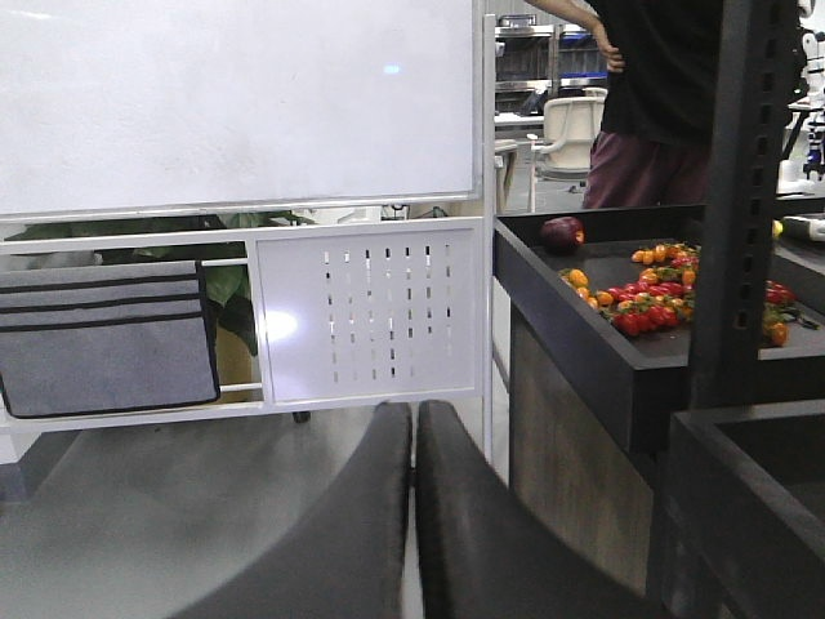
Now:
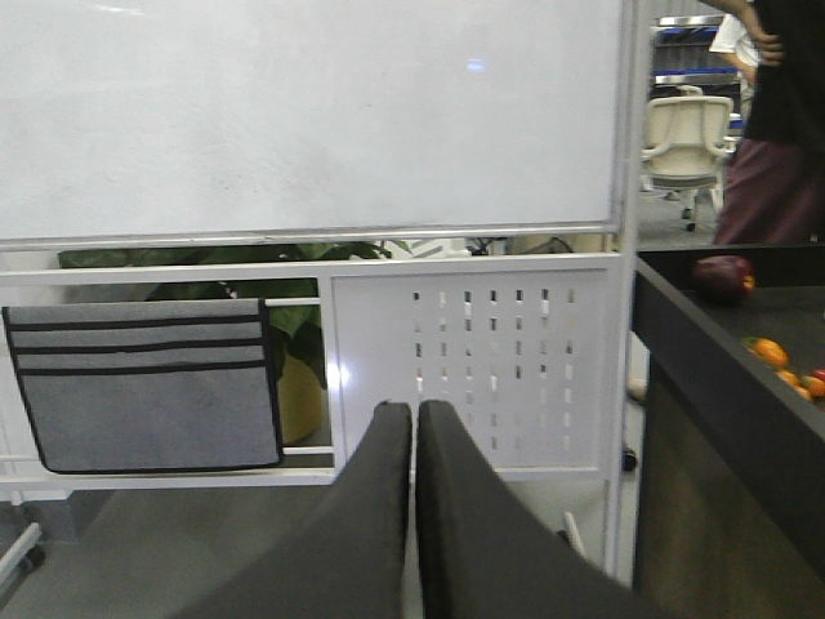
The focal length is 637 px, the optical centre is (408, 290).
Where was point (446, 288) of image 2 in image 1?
[350, 247]
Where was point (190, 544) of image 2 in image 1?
[134, 496]
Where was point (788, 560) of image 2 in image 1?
[588, 418]
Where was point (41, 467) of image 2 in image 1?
[7, 414]
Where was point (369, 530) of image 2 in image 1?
on the gripper
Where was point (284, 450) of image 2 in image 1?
[220, 388]
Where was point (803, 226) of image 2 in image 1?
[643, 202]
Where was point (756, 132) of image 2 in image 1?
[607, 125]
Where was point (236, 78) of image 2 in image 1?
[172, 79]
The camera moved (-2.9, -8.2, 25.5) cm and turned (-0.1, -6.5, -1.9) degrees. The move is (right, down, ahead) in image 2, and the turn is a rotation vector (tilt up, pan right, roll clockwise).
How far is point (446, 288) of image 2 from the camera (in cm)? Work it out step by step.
Same point in image 1: (350, 247)
Lens distortion: small
With the camera's turn undone = (350, 247) rotated by (0.1, 6.5, 1.9) degrees = (424, 245)
Parallax in y = 245 - 288 = -43 px
Pixels from centre = 245 - 290 = -45 px
Depth = (focal length * move down - pixels from centre * move ahead) / parallax = (637 * (-8.2) - (-45) * 25.5) / (-43) = (-5223.4 - (-1147.5)) / (-43) = -4075.9 / (-43) = 94.8 cm
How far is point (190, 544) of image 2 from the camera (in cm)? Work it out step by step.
Same point in image 1: (134, 496)
Lens distortion: small
With the camera's turn undone = (134, 496) rotated by (0.1, 6.5, 1.9) degrees = (210, 479)
Parallax in y = 479 - 544 = -65 px
Pixels from centre = 479 - 290 = 189 px
Depth = (focal length * move down - pixels from centre * move ahead) / parallax = (637 * (-8.2) - 189 * 25.5) / (-65) = (-5223.4 - 4819.5) / (-65) = -10042.9 / (-65) = 154.5 cm
